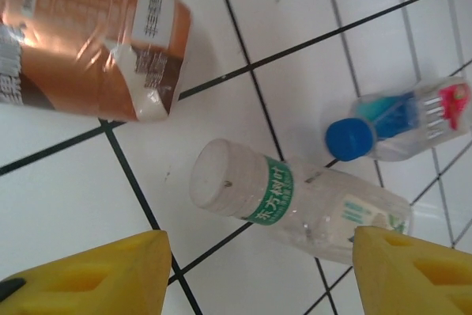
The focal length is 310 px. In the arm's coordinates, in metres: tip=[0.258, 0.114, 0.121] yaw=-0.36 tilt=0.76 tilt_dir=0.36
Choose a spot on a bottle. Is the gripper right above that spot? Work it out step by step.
Bottle: at (387, 127)
Going straight down, the gripper lands at: (150, 190)
Gap right in the picture ~ 0.165 m
Gap up in the picture ~ 0.034 m
Picture right, in the arm's axes = (cos(yaw), sin(yaw)) = (cos(-0.36), sin(-0.36)) = (0.936, -0.352)
Picture up, in the arm's axes = (-sin(yaw), cos(yaw)) = (0.352, 0.936)
Move = gap right * picture right + gap up * picture up = 0.165 * (0.936, -0.352) + 0.034 * (0.352, 0.936) = (0.166, -0.026) m
Goal = tip + move = (0.258, 0.114) + (0.166, -0.026) = (0.424, 0.088) m
Length of the move = sqrt(0.166**2 + (-0.026)**2) = 0.168 m
Lined up (within 0.02 m)? 0.168 >= 0.02, so no
